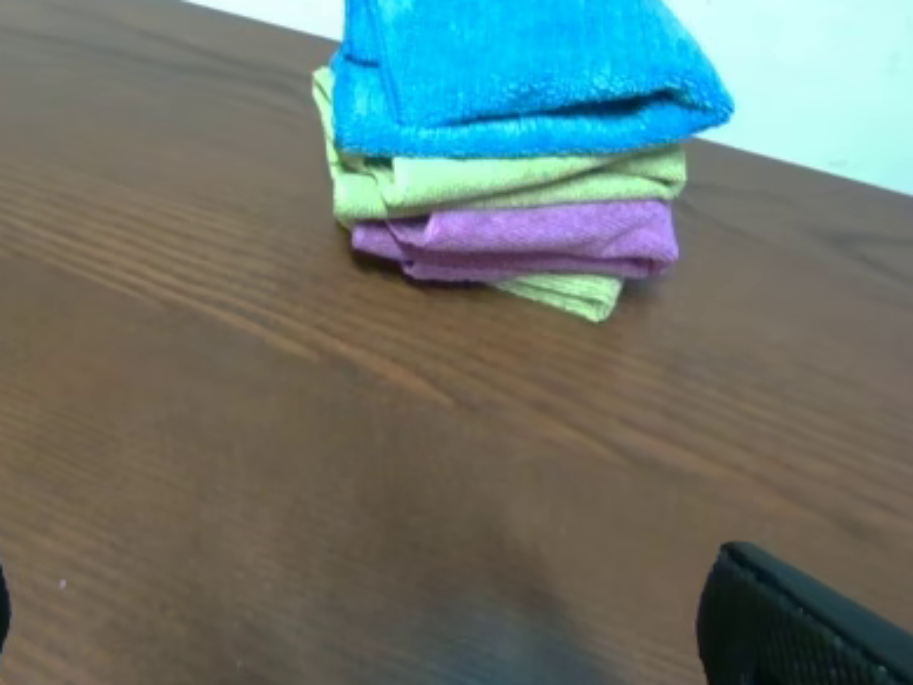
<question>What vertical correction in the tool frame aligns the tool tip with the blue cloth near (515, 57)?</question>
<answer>26 mm up</answer>
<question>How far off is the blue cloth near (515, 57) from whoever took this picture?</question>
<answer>about 323 mm</answer>
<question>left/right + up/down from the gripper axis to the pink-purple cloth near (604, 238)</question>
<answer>117 mm right, 51 mm down</answer>
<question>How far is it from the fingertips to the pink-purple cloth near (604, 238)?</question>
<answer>about 284 mm</answer>
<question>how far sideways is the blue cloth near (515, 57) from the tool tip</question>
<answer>72 mm right</answer>
